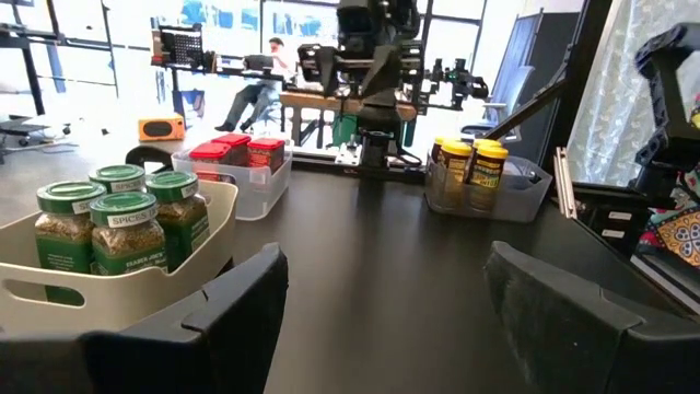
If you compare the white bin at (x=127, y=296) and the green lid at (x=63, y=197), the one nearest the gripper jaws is the white bin.
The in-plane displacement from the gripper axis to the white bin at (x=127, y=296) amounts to 18 centimetres left and 10 centimetres down.
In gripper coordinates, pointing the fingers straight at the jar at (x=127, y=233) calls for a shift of 20 centimetres left and 7 centimetres down.
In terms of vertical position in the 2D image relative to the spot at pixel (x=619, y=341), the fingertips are further up.
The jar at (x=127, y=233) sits 27 centimetres from the gripper's fingertips.
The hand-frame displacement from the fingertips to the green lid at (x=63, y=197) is 24 centimetres left, 4 centimetres down and 17 centimetres forward.
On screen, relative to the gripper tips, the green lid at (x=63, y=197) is higher.
